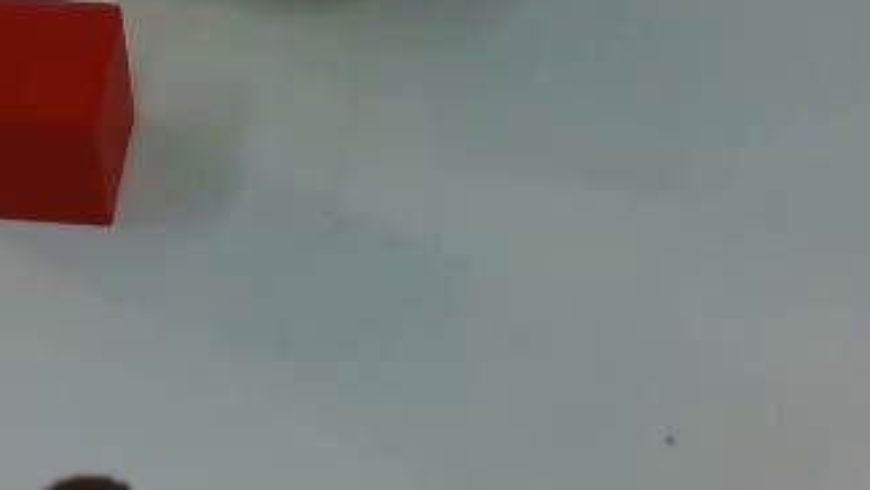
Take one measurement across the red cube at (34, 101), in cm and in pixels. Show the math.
Physical size ≈ 6.6 cm
Edges: (26, 221), (41, 2)
Size in the image = √((41 − 26)² + (221 − 2)²) = 220 px
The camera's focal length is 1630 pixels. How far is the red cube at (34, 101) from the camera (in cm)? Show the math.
Distance from the camera = focal length × physical size / size in the image = 1630 × 6.6 / 220 = 48.9 cm
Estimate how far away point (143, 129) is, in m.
0.516
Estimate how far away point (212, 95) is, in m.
0.524
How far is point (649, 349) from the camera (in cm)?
45.5
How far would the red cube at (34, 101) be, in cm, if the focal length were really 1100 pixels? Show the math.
Distance from the camera = focal length × physical size / size in the image = 1100 × 6.6 / 220 = 33.0 cm
